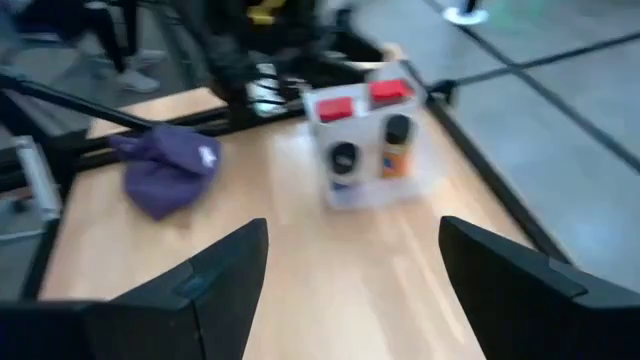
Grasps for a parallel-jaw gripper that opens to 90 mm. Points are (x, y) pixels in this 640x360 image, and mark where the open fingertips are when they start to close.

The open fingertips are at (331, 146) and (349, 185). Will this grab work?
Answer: No

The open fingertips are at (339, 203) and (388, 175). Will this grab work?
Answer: No

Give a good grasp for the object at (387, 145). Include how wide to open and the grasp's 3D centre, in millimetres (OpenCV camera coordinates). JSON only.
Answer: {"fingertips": [[317, 173], [371, 167]], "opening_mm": 80, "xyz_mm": [35, -10, 476]}

